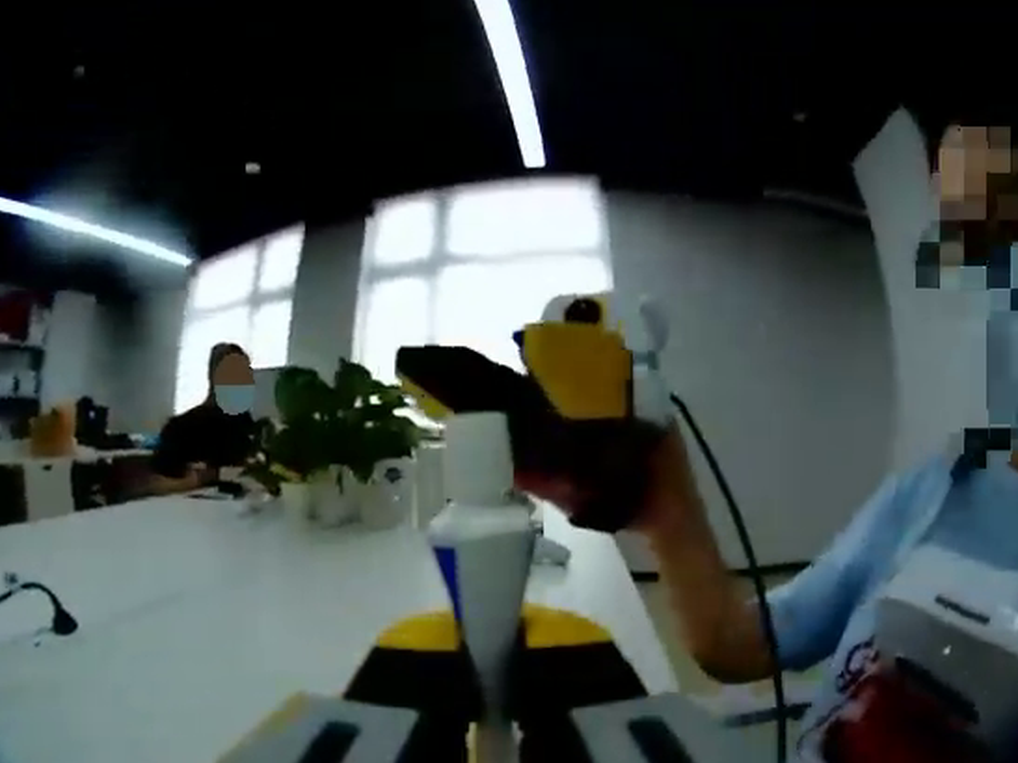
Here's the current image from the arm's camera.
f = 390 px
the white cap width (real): 15 millimeters
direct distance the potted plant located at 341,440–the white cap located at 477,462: 788 millimeters
